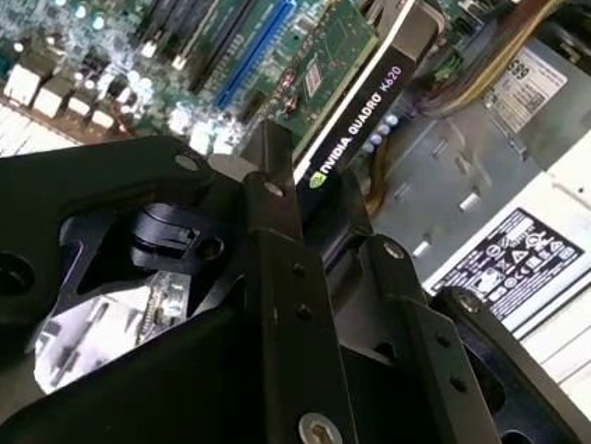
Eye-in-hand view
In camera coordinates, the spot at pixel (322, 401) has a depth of 7 centimeters.
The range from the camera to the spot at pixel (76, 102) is 37 centimeters.
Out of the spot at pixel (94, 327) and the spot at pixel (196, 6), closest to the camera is the spot at pixel (196, 6).
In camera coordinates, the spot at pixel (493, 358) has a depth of 11 centimeters.
